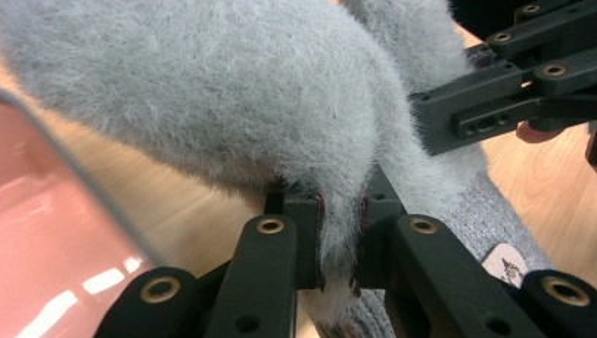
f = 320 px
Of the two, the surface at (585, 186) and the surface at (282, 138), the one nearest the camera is the surface at (282, 138).
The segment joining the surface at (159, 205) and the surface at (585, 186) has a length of 43.7 cm.
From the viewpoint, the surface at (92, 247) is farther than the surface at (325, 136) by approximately 13.6 cm.
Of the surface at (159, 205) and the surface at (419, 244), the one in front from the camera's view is the surface at (419, 244).
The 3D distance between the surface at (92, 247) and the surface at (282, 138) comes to 20.7 cm.
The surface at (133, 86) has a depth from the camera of 8.6 cm.
